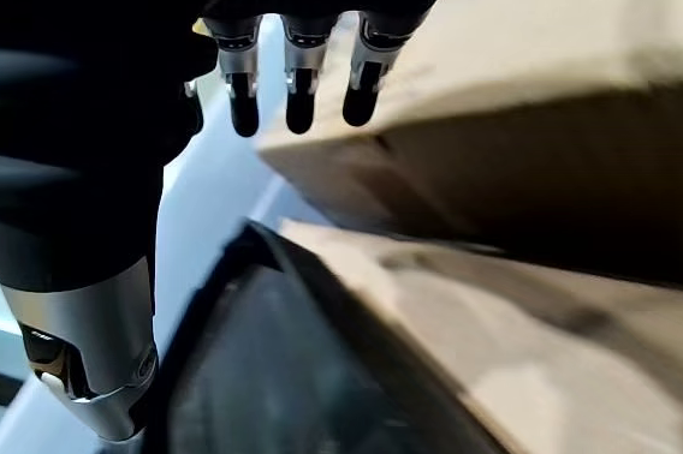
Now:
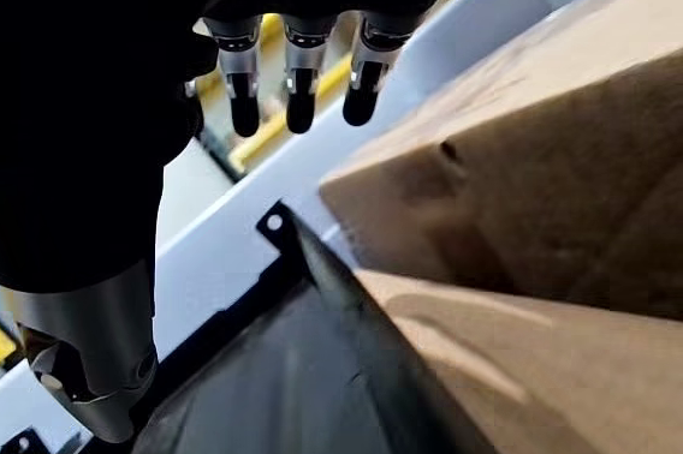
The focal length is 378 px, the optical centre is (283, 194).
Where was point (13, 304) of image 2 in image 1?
on the gripper
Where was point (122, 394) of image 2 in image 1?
on the gripper
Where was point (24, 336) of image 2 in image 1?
on the gripper
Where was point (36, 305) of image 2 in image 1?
on the gripper
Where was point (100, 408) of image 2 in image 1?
on the gripper
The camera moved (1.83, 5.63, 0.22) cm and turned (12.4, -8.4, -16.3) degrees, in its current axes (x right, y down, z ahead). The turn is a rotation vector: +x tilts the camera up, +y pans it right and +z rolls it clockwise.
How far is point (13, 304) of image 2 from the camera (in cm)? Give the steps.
Same point in image 1: it moves with the camera, so can't triangulate
Depth ≈ 7.4 cm
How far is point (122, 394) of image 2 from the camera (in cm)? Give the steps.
Same point in image 1: it moves with the camera, so can't triangulate
Depth ≈ 9.5 cm
